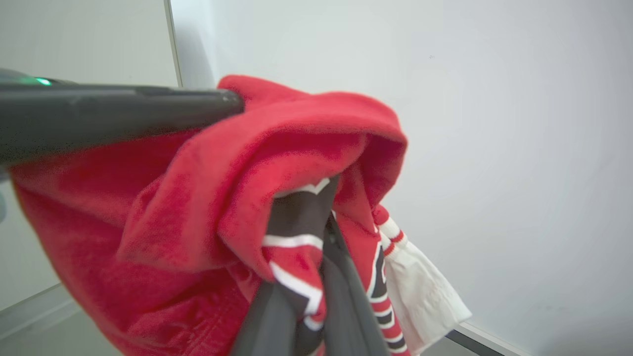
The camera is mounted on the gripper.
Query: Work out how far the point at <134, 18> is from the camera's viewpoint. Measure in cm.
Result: 54.8 cm.
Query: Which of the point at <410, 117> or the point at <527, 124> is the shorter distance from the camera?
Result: The point at <527, 124>.
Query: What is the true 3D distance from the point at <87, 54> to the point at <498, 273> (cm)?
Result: 98.6 cm.
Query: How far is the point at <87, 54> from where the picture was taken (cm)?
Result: 50.0 cm.
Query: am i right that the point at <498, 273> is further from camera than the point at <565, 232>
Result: Yes.
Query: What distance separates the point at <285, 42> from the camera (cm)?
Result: 59.0 cm.
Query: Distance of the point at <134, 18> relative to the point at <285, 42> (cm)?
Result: 35.7 cm.
